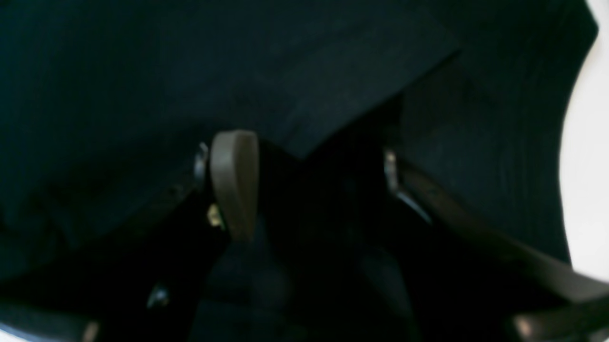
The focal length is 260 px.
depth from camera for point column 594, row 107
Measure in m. Close to 0.117 m.
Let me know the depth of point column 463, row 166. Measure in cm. 11.2 cm, roughly.
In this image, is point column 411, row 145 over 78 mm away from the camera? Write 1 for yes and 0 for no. 1
